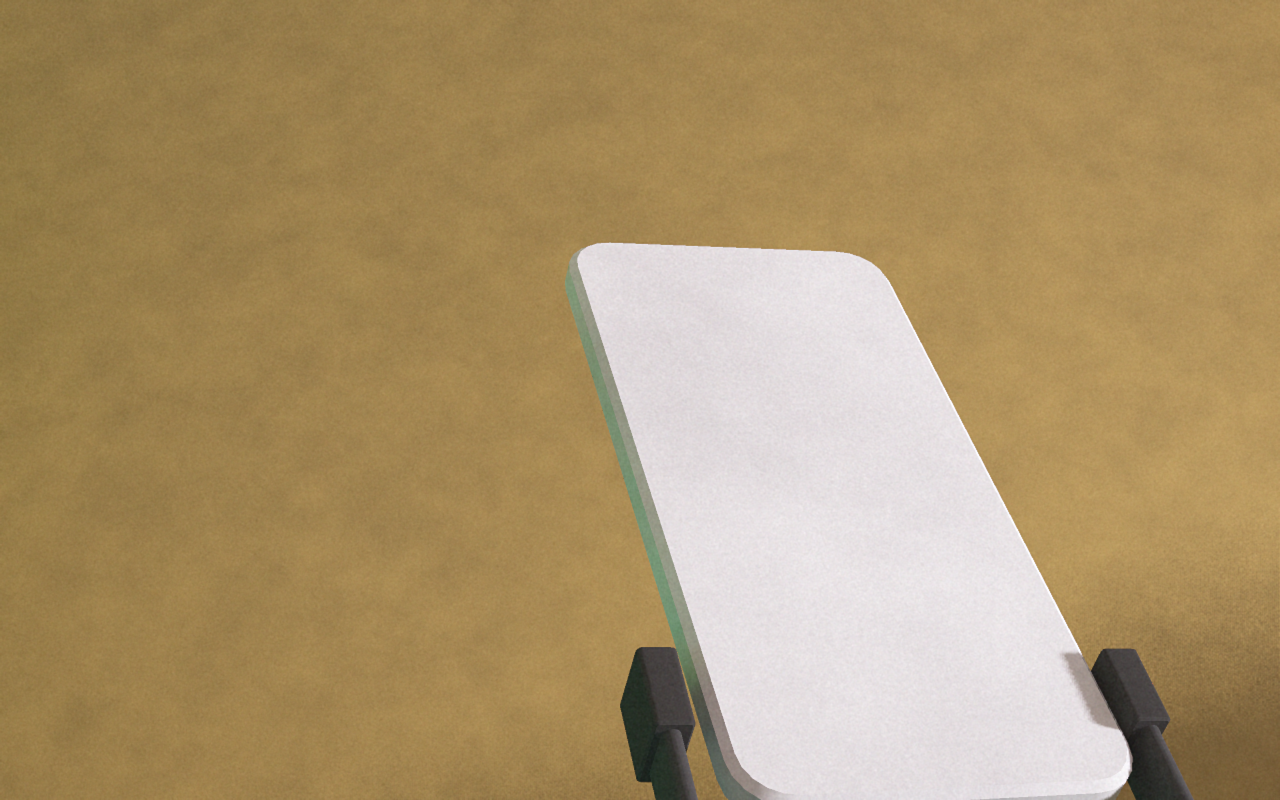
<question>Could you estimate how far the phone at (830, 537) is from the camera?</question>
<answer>0.349 m</answer>
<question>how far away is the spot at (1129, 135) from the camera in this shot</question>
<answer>1.917 m</answer>
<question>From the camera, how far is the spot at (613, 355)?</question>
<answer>0.379 m</answer>
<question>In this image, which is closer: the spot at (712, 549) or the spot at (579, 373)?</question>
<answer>The spot at (712, 549)</answer>
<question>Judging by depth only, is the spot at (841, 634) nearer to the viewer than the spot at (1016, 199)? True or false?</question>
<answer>True</answer>
